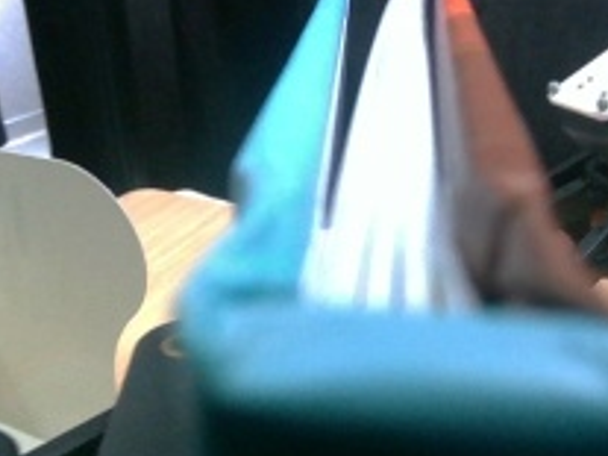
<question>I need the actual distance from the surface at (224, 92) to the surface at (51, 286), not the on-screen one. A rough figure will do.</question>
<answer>around 130 centimeters</answer>
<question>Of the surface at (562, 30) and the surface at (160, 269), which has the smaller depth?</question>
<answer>the surface at (160, 269)</answer>
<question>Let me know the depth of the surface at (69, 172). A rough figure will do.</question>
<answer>around 26 centimeters</answer>
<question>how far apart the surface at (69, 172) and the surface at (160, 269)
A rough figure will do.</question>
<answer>around 27 centimeters</answer>
